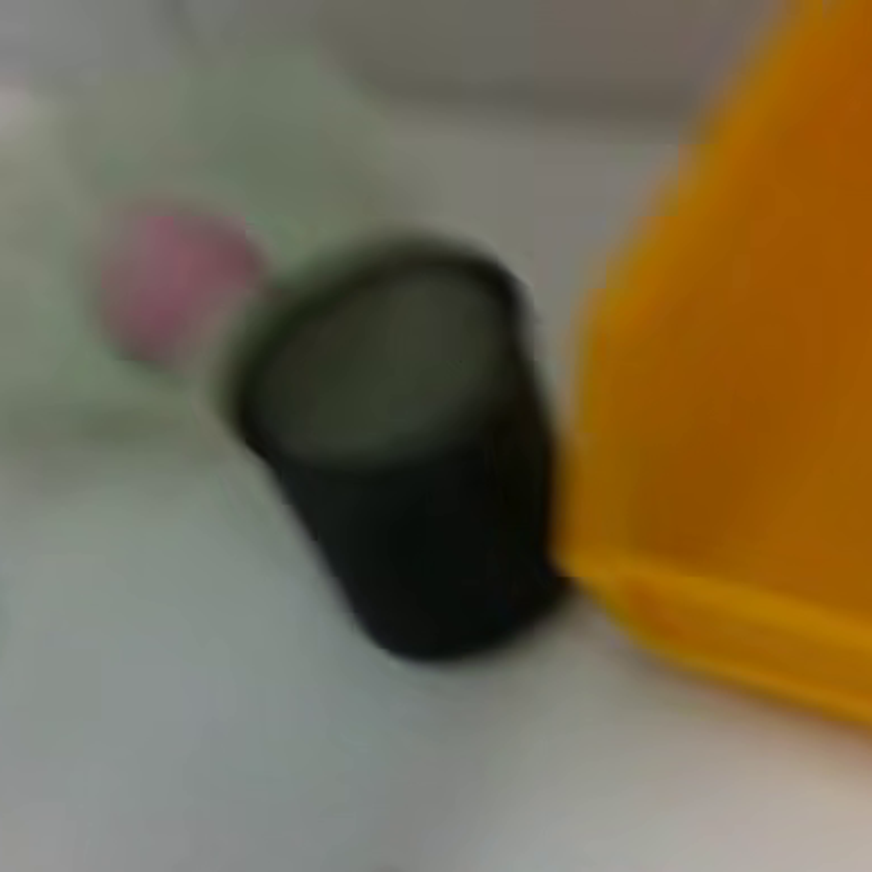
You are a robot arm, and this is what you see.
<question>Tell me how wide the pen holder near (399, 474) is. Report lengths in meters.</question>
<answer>Maybe 0.073 meters.</answer>
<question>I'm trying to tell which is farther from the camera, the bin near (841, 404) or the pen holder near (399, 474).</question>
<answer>The bin.</answer>
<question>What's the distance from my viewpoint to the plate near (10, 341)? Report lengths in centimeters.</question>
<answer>About 54.3 centimeters.</answer>
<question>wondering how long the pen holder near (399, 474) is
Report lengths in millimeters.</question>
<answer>117 millimeters, roughly.</answer>
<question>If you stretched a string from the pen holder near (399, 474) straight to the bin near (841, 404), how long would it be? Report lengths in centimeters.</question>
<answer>~15.7 centimeters</answer>
